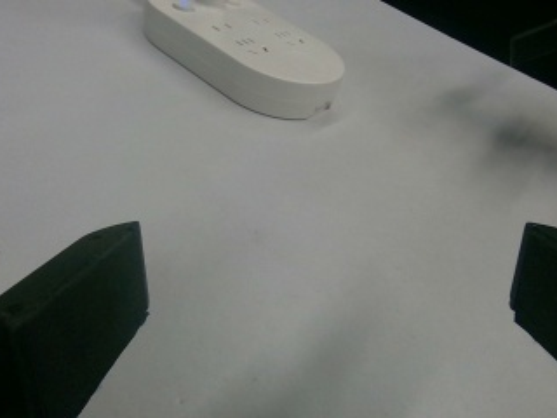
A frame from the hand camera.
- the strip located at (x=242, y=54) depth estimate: 0.26 metres.
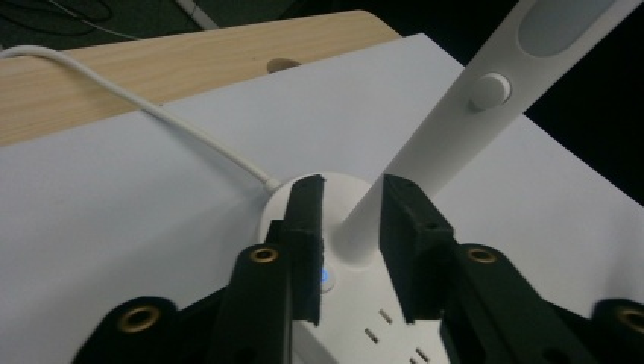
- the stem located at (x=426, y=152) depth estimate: 0.11 metres.
